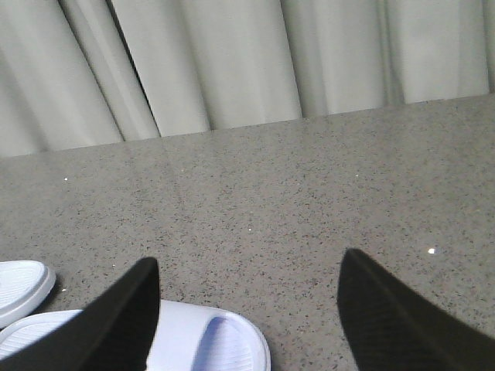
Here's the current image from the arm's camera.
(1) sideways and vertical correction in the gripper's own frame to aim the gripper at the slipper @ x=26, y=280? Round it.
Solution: left: 22 centimeters / down: 16 centimeters
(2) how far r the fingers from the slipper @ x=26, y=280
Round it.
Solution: ~36 centimeters
